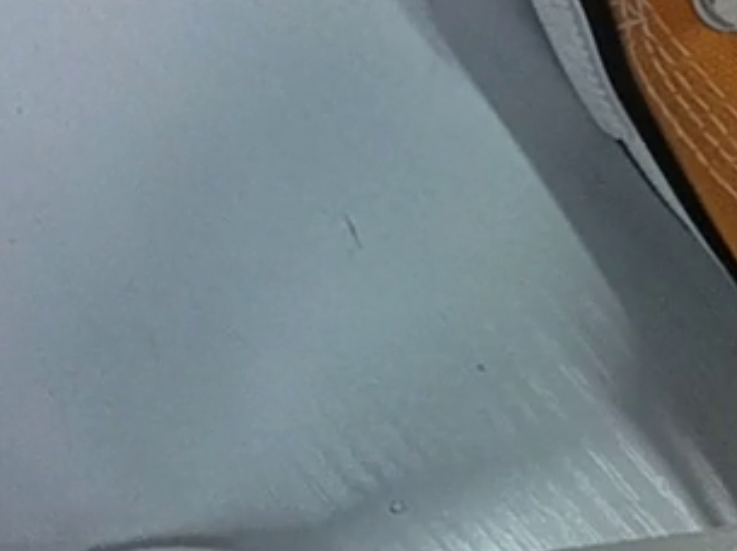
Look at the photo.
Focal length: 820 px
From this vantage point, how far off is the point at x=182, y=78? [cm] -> 12.0
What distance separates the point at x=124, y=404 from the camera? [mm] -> 109
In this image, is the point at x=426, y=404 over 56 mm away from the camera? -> Yes
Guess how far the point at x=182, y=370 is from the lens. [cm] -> 11.2
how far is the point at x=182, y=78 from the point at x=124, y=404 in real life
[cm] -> 4.9
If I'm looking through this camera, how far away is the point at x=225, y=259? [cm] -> 11.7
